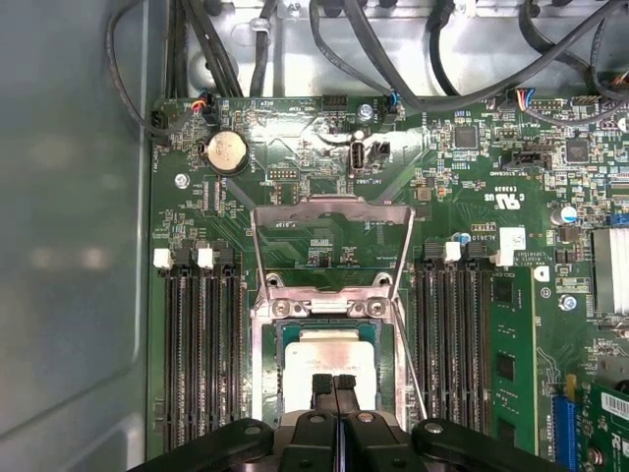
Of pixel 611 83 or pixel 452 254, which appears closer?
pixel 452 254

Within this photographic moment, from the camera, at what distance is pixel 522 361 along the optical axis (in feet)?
0.542

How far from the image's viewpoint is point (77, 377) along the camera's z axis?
0.141 meters

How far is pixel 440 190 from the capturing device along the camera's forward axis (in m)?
0.199

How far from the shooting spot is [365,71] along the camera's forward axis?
21.7cm

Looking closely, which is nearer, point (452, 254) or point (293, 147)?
point (452, 254)

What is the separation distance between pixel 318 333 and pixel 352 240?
0.160ft

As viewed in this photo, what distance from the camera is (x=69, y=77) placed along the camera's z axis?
0.136 meters

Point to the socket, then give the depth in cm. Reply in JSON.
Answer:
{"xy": [266, 354], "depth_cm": 19.2}

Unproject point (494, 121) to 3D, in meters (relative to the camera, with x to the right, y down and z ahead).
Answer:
(0.095, -0.062, 0.202)

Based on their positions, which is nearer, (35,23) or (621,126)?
(35,23)

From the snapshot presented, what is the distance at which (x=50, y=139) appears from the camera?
0.412ft

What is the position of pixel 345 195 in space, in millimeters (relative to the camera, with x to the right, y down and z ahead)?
(17, -23, 201)

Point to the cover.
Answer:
(332, 208)

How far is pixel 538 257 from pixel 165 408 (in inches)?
7.90

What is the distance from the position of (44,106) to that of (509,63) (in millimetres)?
225

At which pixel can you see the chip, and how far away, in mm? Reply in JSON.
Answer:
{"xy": [330, 352], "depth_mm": 185}

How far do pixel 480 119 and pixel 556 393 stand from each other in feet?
0.471

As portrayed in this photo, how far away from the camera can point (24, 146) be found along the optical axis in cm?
11.4

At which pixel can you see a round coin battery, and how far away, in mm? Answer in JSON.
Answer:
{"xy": [227, 151], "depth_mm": 196}

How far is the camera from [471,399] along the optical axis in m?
0.189
